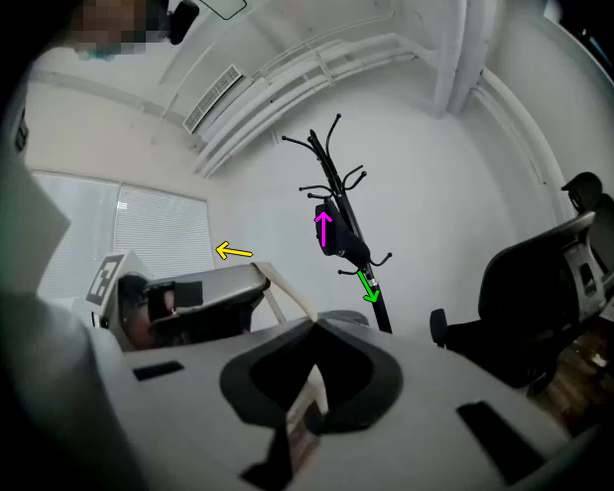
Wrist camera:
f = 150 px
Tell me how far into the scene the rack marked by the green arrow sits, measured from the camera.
1.7 ft
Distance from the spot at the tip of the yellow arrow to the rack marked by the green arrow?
6.1 ft
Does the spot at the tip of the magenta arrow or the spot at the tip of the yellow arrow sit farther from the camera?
The spot at the tip of the yellow arrow
